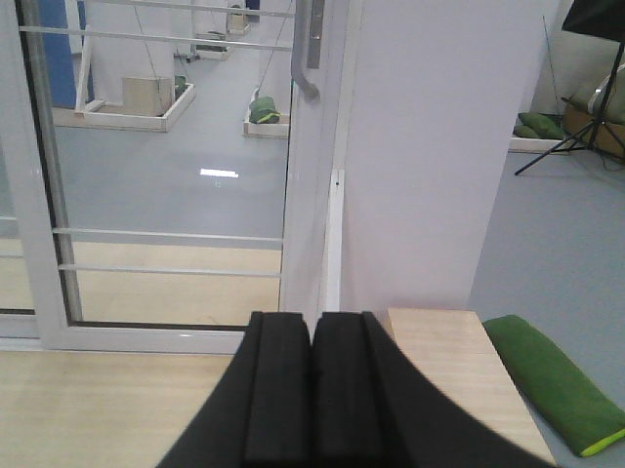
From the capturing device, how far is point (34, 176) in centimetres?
114.1

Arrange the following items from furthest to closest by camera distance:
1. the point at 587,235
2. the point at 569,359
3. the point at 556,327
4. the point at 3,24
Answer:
the point at 587,235 > the point at 556,327 > the point at 569,359 > the point at 3,24

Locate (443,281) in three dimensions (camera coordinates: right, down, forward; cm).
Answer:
(35.3, 16.9, 131.8)

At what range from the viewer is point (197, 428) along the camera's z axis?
0.08 metres

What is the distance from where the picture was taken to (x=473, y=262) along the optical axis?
1.29 metres

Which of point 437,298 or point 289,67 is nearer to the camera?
point 289,67

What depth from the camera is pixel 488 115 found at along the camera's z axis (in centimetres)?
113.4

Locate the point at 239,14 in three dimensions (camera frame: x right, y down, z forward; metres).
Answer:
(-0.154, -0.430, 1.018)

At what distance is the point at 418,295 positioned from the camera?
1331 millimetres

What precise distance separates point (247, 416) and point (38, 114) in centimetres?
121.7

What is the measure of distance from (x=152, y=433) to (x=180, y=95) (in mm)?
789

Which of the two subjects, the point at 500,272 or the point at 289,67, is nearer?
the point at 289,67

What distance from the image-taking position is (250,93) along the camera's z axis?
1097 millimetres

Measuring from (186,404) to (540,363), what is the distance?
990 mm

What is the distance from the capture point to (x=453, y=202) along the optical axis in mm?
1222

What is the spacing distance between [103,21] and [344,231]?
717mm

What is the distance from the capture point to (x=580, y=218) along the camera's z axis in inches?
100.47

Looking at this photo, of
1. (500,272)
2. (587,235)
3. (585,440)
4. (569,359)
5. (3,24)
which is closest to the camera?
(3,24)

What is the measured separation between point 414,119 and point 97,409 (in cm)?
103.8

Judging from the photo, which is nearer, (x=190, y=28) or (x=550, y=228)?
(x=190, y=28)

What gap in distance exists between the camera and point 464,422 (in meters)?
0.08

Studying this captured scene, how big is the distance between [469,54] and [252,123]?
1.666 ft

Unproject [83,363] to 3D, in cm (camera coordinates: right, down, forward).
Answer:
(-62.8, 39.4, 133.2)
